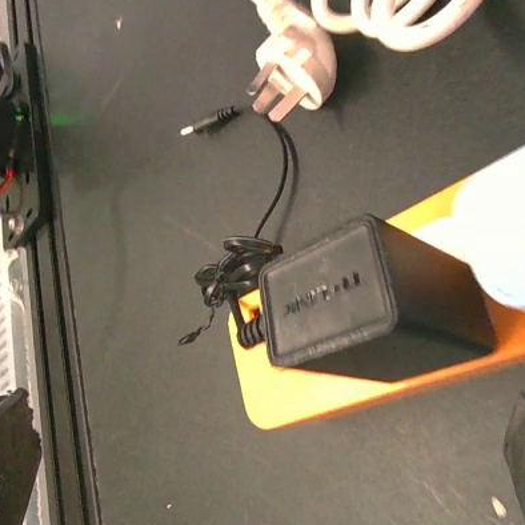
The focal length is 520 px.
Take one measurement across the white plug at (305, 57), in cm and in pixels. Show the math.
Physical size ≈ 3.4 cm
Opposite edges: (256, 53), (335, 61)
Apparent size = √((335 - 256)² + (61 - 53)²) = 79 px
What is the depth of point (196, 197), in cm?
27.9
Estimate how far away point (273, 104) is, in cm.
24.5
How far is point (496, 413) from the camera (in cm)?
15.8
